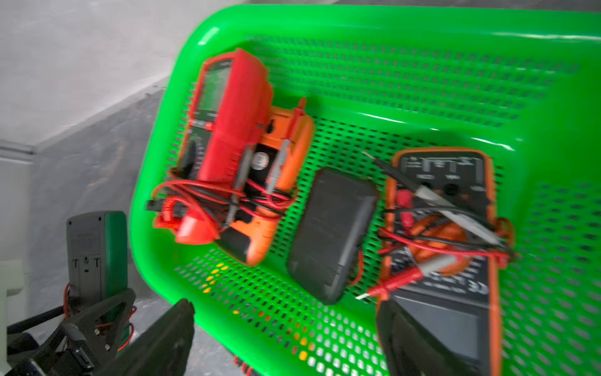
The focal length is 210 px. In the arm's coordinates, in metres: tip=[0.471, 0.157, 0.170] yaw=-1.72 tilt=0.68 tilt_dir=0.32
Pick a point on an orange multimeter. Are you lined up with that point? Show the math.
Orange multimeter: at (451, 300)
Where the gripper would land if it went straight down: (331, 262)
Error right in the image ≈ 0.092 m
Error up in the image ≈ -0.020 m
Image right, in the arm's axes = (cos(yaw), sin(yaw)) = (cos(-1.72), sin(-1.72)) = (-0.149, -0.989)
Image up, in the arm's axes = (-sin(yaw), cos(yaw)) = (0.989, -0.149)
Move = error right × image right + error up × image up = 0.092 × (-0.149, -0.989) + (-0.020) × (0.989, -0.149) = (-0.033, -0.088) m
Target = tip + move = (0.471, 0.157) + (-0.033, -0.088) = (0.438, 0.069) m
Distance to move = √((-0.033)² + (-0.088)²) = 0.094 m
Lined up (within 0.02 m)? 0.094 ≥ 0.02, so no
